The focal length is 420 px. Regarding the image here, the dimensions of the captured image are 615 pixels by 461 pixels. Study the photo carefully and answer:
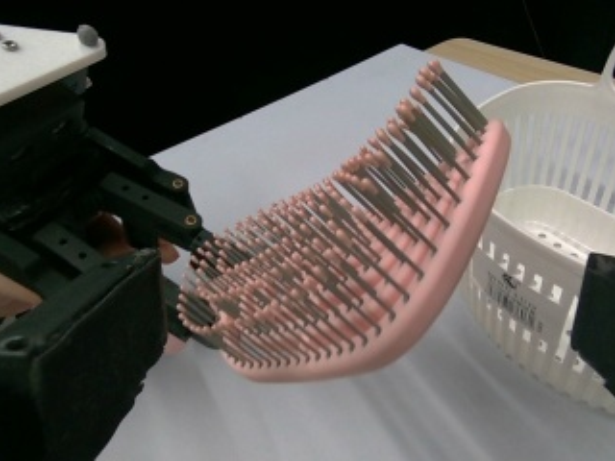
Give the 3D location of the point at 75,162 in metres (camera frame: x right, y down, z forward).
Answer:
(-0.101, -0.030, 0.187)

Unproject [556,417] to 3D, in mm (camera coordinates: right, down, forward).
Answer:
(120, 90, 194)

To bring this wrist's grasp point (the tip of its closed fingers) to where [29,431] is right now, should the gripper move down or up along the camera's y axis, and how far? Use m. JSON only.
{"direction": "down", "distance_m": 0.020}

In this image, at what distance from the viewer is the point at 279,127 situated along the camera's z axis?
1.526 feet

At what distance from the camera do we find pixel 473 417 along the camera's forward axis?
20.4 cm

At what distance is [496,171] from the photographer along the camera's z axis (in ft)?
0.27

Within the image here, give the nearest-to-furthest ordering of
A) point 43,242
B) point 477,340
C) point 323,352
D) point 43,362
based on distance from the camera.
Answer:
point 43,362, point 323,352, point 43,242, point 477,340

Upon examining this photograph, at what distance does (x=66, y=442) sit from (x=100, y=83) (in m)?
0.98

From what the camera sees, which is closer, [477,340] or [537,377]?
[537,377]

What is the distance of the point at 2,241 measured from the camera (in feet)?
0.54

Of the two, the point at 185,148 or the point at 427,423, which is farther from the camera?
the point at 185,148

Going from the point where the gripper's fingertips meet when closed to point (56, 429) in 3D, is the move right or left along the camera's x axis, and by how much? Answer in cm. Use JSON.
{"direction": "left", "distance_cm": 4.8}

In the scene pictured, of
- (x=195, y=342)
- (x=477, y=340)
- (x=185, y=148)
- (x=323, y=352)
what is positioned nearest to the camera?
(x=323, y=352)

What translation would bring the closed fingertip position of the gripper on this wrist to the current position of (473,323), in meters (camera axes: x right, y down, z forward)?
(0.084, 0.048, 0.128)

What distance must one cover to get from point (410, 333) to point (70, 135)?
0.534 ft

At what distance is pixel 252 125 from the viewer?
1.585 ft

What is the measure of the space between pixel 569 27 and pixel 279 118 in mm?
1065

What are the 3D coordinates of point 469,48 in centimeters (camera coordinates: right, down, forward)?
(21.4, -23.9, 53.8)

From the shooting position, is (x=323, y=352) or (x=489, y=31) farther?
(x=489, y=31)

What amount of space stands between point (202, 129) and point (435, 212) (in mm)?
1031

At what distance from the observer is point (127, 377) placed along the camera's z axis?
0.07 metres

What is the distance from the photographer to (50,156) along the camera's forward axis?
6.91 inches

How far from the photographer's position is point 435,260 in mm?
81

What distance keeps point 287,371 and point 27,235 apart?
0.414ft

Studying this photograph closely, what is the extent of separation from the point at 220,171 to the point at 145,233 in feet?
0.76

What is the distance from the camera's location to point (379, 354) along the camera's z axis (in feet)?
0.28

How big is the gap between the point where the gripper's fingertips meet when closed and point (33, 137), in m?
0.13
